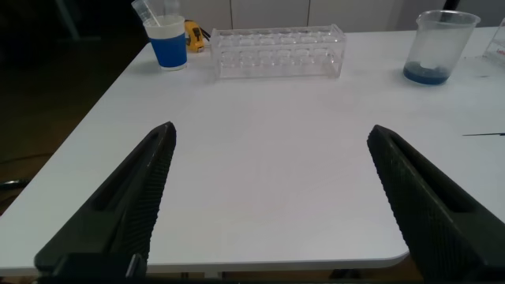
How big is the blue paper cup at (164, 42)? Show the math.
Physical span ~ 9.8 cm
Edges: (163, 17), (167, 69)
Span in the image = sqrt((167 - 163)**2 + (69 - 17)**2) = 52 px
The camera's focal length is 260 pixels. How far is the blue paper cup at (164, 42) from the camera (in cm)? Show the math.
Distance = focal length * physical span / span in the image = 260 * 9.8 / 52 = 49.0 cm
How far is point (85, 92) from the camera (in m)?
2.035
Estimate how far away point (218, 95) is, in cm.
44.1
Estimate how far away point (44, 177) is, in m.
0.309
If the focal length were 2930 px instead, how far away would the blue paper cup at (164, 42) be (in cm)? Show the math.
Distance = focal length * physical span / span in the image = 2930 * 9.8 / 52 = 552.2 cm
